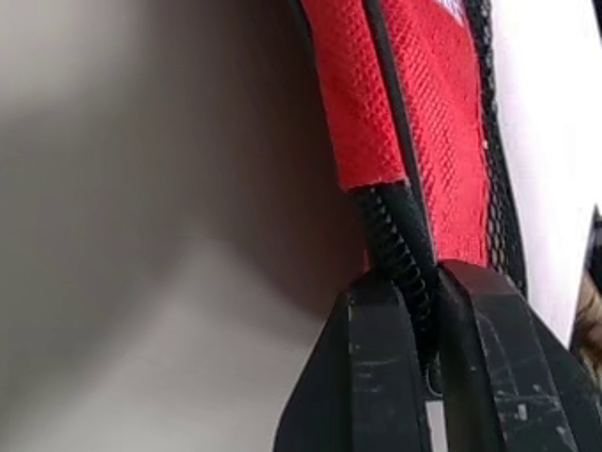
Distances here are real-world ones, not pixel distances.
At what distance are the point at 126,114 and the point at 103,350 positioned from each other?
0.043 metres

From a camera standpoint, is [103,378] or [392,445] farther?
[103,378]

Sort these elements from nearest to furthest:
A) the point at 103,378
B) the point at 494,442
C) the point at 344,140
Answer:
the point at 494,442
the point at 344,140
the point at 103,378

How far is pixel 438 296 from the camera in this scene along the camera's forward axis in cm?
9.2

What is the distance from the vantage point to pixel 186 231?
0.461 feet

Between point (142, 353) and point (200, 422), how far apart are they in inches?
0.81

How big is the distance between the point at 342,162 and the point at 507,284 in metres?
0.028

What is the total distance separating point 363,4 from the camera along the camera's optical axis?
0.330ft

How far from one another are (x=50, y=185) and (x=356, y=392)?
7.1 centimetres

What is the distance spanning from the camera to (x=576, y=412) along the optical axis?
0.066 m

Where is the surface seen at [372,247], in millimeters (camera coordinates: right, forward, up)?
(10, 95, -3)

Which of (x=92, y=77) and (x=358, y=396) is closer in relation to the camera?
(x=358, y=396)

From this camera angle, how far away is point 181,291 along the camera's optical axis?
0.451ft

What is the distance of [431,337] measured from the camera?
9.3 cm

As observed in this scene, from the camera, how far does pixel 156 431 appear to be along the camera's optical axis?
0.427 feet

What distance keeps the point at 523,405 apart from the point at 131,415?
0.265 ft

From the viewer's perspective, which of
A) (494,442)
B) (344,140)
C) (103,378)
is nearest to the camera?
(494,442)

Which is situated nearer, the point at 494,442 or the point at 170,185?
the point at 494,442

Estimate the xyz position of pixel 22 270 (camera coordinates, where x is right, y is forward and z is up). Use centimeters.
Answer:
(-4.3, 11.2, -0.7)

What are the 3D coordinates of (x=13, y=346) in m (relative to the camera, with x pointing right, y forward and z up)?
(-0.044, 0.110, -0.019)

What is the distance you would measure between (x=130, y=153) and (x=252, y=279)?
4.0cm

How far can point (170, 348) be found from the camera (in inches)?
5.26

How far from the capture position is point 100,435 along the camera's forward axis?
122 millimetres
